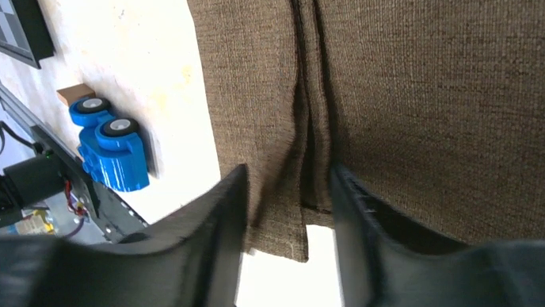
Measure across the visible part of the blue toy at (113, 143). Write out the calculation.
True size ~ 5.2 cm
Opposite edges: (79, 151), (140, 137)
Apparent size = sqrt((140 - 79)**2 + (151 - 137)**2) = 63 px
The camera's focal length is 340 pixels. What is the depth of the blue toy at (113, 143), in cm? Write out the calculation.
Depth = focal length * true size / apparent size = 340 * 5.2 / 63 = 28.1 cm
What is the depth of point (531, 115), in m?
0.095
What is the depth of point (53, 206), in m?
0.713
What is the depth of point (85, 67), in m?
0.314
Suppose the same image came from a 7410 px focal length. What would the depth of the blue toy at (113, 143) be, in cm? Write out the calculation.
Depth = focal length * true size / apparent size = 7410 * 5.2 / 63 = 611.6 cm
